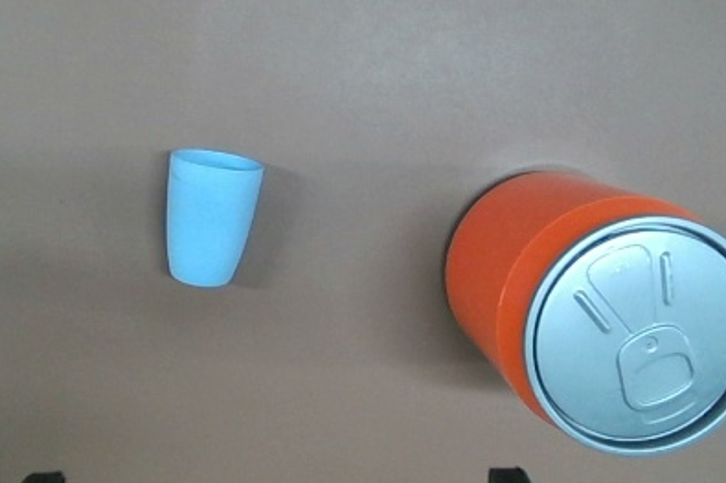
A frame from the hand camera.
Prompt: Based on this photo, does the cup at column 214, row 186 appear left of the end effector? (yes/no)
Response: yes

Prompt: In the picture, would the can at column 618, row 311 be moved right or left to get to the cup at column 214, row 186?
Response: left

Prompt: In the image, does the cup at column 214, row 186 appear up or down from the can at column 618, row 311?
Response: up

Prompt: gripper goes 930 mm forward, fingertips past the cup at column 214, row 186? (yes/no)
Response: yes

